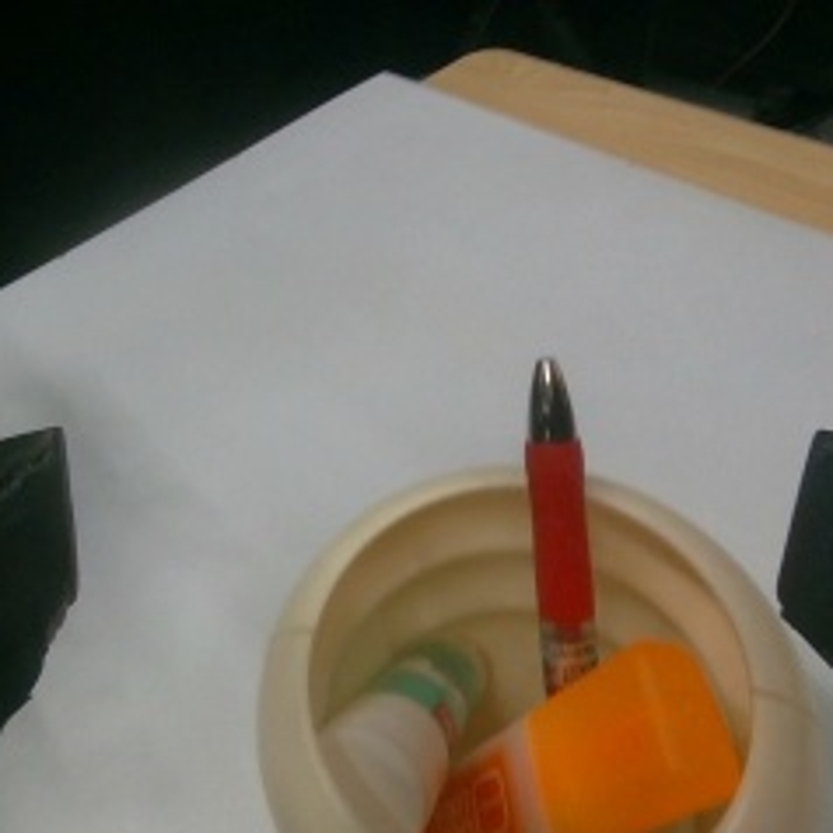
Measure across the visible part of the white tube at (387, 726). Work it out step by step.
Physical span: about 2.2 cm
Edges: (347, 709), (447, 752)
Span in pixels = sqrt((447 - 347)^2 + (752 - 709)^2) = 109 px
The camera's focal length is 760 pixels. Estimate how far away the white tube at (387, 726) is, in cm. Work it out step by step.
Depth = focal length * physical span / span in pixels = 760 * 2.2 / 109 = 15.3 cm
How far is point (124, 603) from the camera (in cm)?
27.6
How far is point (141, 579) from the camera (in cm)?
28.1
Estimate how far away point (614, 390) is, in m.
0.301
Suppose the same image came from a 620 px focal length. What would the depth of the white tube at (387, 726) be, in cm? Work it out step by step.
Depth = focal length * physical span / span in pixels = 620 * 2.2 / 109 = 12.5 cm
